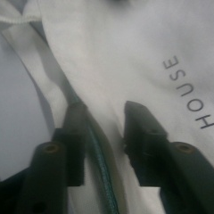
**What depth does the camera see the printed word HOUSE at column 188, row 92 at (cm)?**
Approx. 15.0 cm.

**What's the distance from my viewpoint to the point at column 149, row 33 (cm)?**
Approx. 15.9 cm.

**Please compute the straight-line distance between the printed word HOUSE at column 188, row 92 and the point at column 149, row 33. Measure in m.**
Approx. 0.056 m.

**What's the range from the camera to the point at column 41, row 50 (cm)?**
Approx. 14.2 cm.

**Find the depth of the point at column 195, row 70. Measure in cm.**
Approx. 15.3 cm.

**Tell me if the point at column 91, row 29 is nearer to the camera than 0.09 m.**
Nope.

